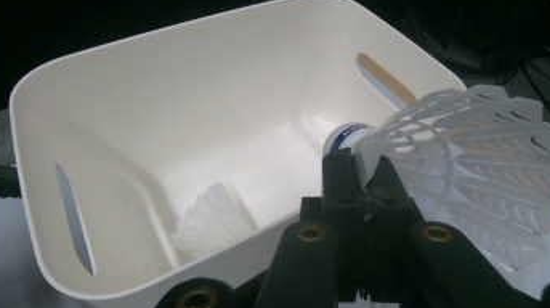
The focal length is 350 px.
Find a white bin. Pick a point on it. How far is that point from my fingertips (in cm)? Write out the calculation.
Where the fingertips would meet: at (346, 180), depth ~ 11.2 cm
White bin: at (207, 101), depth ~ 32.0 cm
Ahead = object depth - fingertip depth = 32.0 - 11.2 = 20.8 cm
Right of the fingertips ~ -11.1 cm
Down from the fingertips ~ -6.0 cm
Straight-line distance = sqrt(ahead**2 + right**2 + down**2) = sqrt(20.8**2 + (-11.1)**2 + (-6.0)**2) = 24.3 cm
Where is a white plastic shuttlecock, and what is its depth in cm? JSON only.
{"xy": [215, 223], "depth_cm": 30.9}
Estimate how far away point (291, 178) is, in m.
0.356
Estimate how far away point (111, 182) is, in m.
0.297
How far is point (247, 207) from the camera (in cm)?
33.0
